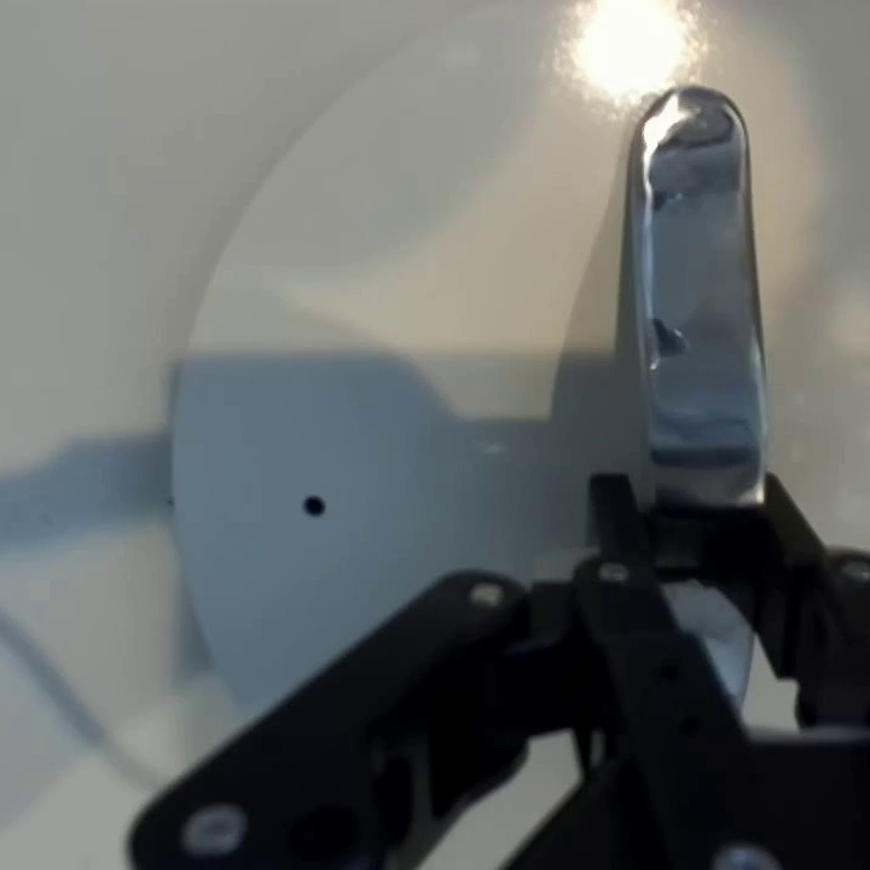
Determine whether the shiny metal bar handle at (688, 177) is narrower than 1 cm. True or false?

false

